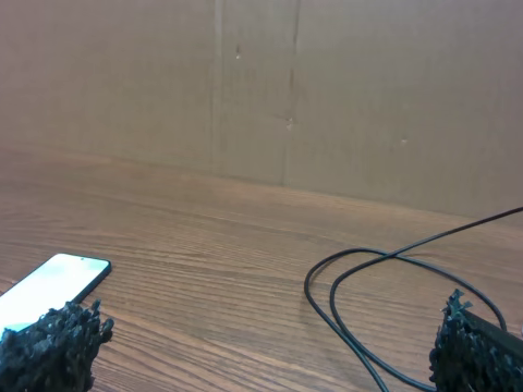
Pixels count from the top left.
The lateral shift required before the jaws line up with the phone is 22.4 centimetres to the left.
